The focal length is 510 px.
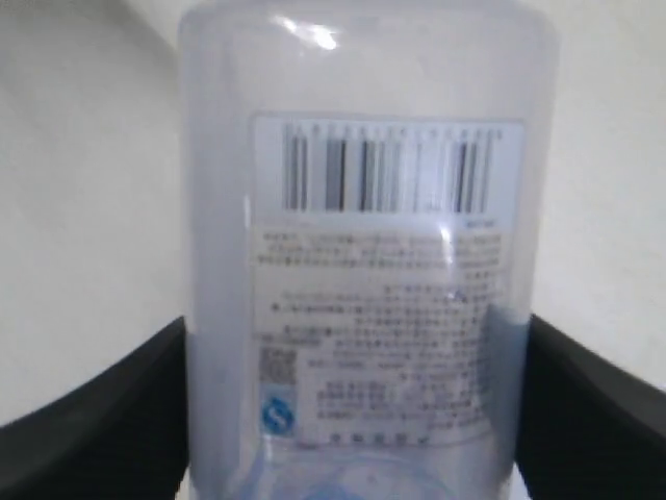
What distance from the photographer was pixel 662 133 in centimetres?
24.2

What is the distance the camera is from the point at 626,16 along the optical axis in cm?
24.0

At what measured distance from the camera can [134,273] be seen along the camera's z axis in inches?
10.43

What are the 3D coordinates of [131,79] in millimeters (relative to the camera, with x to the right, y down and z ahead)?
(-101, -76, 260)

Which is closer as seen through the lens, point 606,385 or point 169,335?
point 606,385

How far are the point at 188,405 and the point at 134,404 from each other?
0.026 meters

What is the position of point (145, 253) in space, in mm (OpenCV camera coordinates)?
(-96, 12, 264)

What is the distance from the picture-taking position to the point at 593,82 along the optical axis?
0.797 ft

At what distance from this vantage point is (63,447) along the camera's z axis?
64 millimetres

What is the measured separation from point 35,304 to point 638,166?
308mm

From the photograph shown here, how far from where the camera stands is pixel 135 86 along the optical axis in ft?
0.855

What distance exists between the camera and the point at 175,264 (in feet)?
0.864

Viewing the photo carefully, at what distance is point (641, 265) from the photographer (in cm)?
24.8

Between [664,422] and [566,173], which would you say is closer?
[664,422]

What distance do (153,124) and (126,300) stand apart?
9.1cm

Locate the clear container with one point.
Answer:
[364,261]

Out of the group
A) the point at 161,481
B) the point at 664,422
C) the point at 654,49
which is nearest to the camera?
the point at 664,422

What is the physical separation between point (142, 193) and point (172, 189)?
0.62 inches
